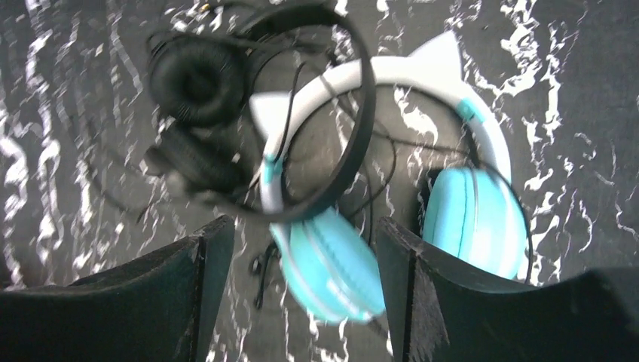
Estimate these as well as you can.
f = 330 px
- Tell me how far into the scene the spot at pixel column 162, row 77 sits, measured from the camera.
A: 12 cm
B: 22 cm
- B
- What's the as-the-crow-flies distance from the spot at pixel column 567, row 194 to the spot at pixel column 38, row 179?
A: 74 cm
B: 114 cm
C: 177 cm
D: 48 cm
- D
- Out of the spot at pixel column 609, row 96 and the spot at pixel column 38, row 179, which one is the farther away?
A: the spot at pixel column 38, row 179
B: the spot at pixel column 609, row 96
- A
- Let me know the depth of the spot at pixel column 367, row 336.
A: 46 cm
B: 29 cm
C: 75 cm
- B
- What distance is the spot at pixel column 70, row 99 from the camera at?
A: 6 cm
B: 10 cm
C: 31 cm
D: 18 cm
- C
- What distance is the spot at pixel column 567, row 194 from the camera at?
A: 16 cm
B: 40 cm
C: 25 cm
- C
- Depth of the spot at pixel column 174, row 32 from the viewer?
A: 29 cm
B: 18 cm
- A
